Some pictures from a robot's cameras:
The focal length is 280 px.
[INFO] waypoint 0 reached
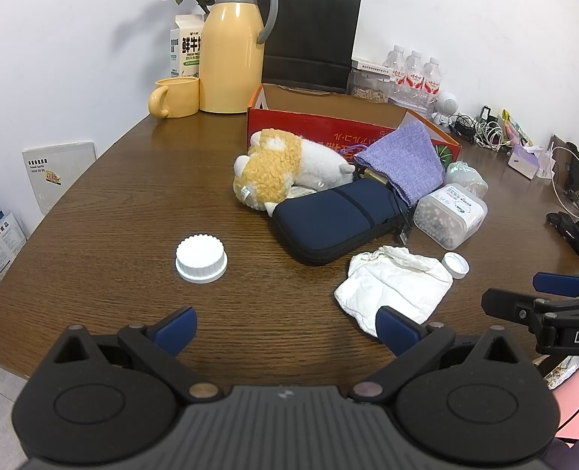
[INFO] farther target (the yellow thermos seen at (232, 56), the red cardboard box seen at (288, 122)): yellow thermos
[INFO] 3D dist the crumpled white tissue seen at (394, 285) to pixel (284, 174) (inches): 5.7
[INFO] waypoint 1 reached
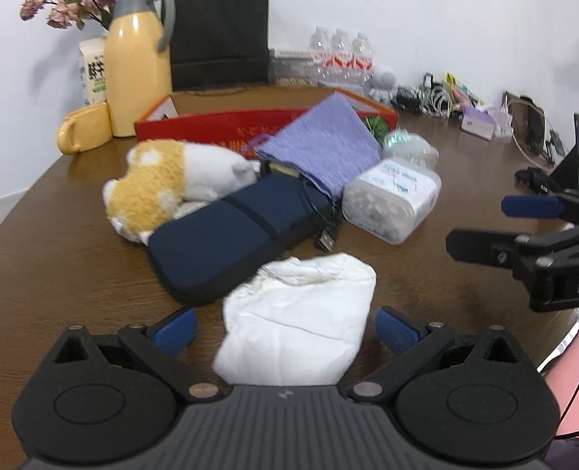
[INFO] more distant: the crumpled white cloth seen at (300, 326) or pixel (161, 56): pixel (161, 56)
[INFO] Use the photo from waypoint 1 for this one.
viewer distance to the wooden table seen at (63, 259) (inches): 7.5
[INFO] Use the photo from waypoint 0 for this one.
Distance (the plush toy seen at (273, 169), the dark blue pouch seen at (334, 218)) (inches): 2.9
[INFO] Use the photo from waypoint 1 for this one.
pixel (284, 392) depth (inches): 2.3
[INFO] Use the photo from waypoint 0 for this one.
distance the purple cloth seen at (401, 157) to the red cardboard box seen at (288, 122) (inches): 6.2
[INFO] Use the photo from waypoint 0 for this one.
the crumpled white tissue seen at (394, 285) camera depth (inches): 8.3
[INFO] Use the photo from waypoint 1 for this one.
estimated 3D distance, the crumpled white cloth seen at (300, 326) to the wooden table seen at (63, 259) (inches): 8.4
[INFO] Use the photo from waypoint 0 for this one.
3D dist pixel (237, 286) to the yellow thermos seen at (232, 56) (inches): 18.9
